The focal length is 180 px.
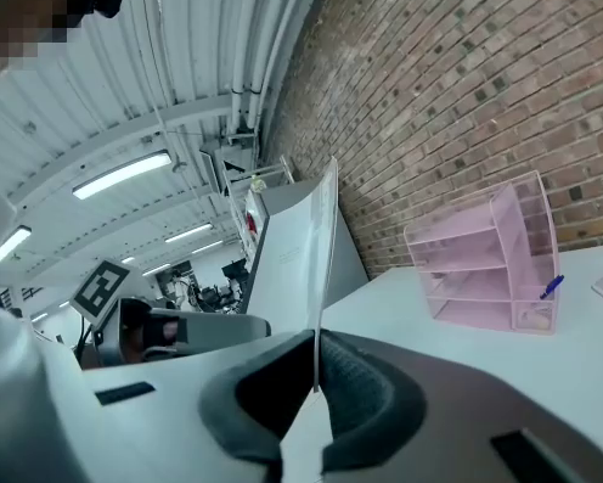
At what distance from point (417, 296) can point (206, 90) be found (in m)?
2.373

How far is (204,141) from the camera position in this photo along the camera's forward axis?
84.34 inches

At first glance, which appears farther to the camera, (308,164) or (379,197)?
(308,164)

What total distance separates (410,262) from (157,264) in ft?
14.743

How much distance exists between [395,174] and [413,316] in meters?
0.659

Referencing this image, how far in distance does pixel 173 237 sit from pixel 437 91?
14.374 feet

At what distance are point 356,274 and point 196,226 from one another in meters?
3.530

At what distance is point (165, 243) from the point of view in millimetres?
3517

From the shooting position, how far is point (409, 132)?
645 millimetres

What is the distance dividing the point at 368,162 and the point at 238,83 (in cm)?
123.6

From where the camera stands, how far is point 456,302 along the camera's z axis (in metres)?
0.408

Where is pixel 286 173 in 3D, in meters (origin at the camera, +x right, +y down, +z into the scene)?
(-0.153, -0.661, 1.720)

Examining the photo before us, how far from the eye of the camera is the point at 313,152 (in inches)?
53.87

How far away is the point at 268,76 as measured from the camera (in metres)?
1.166

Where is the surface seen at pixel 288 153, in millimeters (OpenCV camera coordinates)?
(-137, -878, 1741)

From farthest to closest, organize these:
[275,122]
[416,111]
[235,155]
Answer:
[235,155] → [275,122] → [416,111]

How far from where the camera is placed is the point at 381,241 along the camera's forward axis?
106.1 centimetres

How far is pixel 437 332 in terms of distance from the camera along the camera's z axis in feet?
1.237

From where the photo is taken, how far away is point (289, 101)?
53.53 inches

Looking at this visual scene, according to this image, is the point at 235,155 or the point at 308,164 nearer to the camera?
the point at 308,164

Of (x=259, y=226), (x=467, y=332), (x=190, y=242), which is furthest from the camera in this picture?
(x=190, y=242)

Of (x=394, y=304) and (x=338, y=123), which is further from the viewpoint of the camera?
(x=338, y=123)

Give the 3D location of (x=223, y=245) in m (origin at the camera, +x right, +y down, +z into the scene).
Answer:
(-1.711, 0.077, 3.866)
